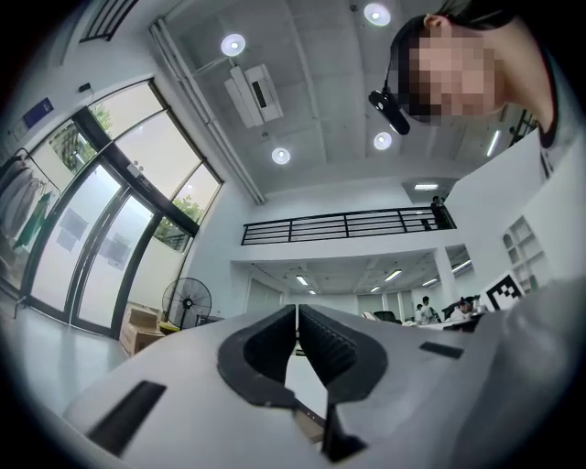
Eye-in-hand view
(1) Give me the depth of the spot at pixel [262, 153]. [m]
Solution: Roughly 4.405 m.
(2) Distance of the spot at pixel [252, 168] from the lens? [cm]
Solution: Depth: 488.5 cm.
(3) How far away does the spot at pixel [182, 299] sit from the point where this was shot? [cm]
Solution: The depth is 163.1 cm.
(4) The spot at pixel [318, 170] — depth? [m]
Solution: Somewhere near 4.793 m.
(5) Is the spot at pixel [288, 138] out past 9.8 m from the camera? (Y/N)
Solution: N
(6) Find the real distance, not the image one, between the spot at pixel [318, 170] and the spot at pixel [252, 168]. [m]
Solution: About 2.522 m.
